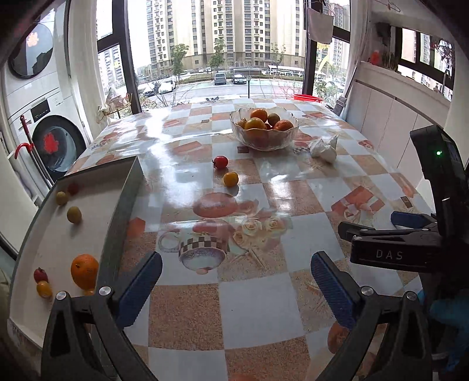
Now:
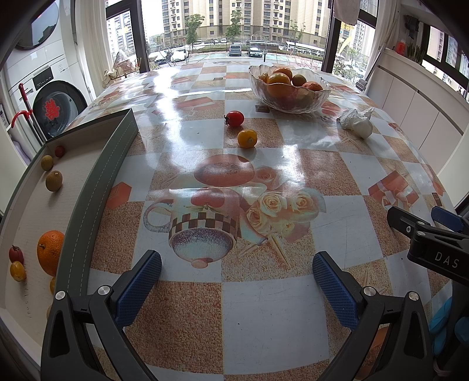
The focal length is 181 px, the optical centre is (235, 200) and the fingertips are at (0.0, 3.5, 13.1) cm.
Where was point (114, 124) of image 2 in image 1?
[124, 169]
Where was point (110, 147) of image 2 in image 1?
[125, 189]
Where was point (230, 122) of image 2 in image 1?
[217, 165]
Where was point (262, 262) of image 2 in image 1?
[246, 267]
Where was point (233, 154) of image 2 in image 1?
[220, 192]
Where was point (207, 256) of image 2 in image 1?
[207, 266]
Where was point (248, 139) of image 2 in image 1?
[231, 180]
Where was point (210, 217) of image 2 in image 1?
[207, 240]
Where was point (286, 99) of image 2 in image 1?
[261, 140]
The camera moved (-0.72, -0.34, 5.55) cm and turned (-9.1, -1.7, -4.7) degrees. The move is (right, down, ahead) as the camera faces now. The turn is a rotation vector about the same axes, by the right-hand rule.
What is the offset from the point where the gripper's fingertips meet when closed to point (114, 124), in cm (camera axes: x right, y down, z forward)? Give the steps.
In image 1: (124, 169)
Lens distortion: too large to triangulate
Depth by eye: about 18.7 cm
Right of the camera: about -16.2 cm
Down from the camera: about -10.2 cm
Offset = (right, down, depth) - fingertips = (-16.2, -10.2, 18.7) - (0.0, 3.5, 13.1) = (-16.2, -13.7, 5.6) cm
Between the fingers? no
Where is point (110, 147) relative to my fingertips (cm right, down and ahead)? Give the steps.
In image 1: (125, 189)
Lens distortion: too large to triangulate
Depth by eye: about 14.4 cm
Right of the camera: about -12.5 cm
Down from the camera: about -5.3 cm
Offset = (right, down, depth) - fingertips = (-12.5, -5.3, 14.4) - (0.0, 3.5, 13.1) = (-12.5, -8.8, 1.3) cm
Between the fingers? no
